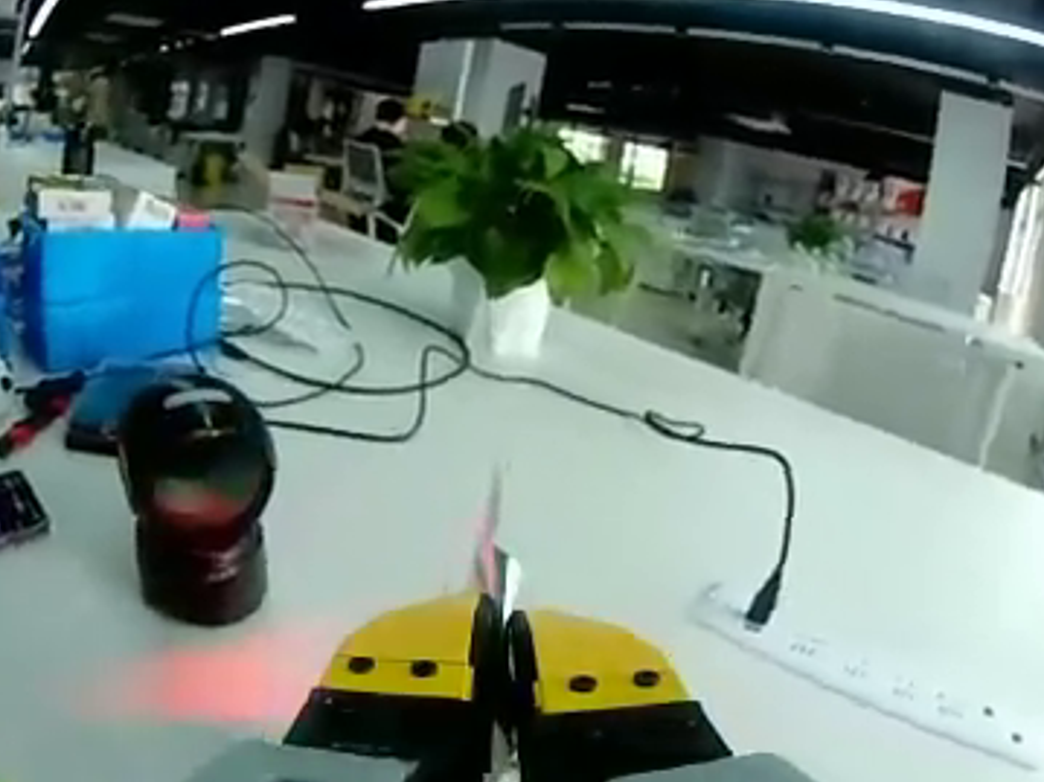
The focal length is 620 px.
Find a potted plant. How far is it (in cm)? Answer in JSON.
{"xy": [510, 210], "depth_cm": 75.5}
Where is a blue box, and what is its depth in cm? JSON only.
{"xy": [109, 297], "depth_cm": 52.3}
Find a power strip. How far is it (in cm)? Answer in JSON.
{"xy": [975, 722], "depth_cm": 25.9}
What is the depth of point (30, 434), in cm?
38.0
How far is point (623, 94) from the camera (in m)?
5.575
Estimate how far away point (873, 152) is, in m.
4.860
